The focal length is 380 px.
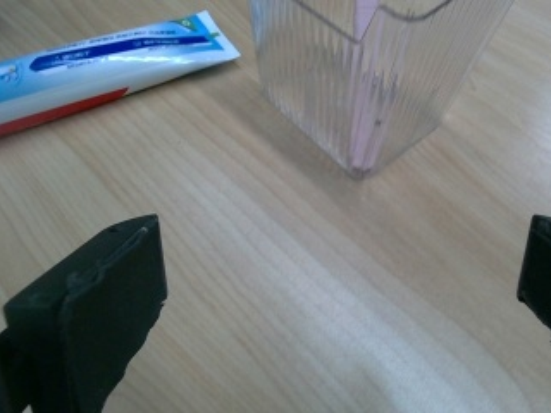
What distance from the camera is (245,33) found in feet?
0.947

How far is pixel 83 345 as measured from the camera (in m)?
0.063

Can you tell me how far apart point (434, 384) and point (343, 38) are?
155 millimetres

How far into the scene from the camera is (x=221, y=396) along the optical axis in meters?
0.163

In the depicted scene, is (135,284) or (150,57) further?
(150,57)

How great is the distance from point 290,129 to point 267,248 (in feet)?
0.272

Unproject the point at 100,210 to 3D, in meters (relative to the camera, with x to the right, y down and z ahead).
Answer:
(-0.095, 0.002, 0.213)

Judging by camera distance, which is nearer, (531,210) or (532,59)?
(531,210)

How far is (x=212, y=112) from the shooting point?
24.8 centimetres

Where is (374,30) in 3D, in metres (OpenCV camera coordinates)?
(0.037, -0.066, 0.136)

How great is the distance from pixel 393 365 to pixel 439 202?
9.5cm

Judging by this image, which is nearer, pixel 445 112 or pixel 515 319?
pixel 515 319

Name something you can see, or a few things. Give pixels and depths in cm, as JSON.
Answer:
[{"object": "cup", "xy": [365, 78], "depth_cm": 15.7}, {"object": "tube", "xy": [73, 78], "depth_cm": 23.0}]

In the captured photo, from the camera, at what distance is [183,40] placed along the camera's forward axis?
0.857ft

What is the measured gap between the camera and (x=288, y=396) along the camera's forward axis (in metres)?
0.162

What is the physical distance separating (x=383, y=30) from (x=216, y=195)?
0.124m

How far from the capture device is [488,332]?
170 mm

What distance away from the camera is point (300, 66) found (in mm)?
194
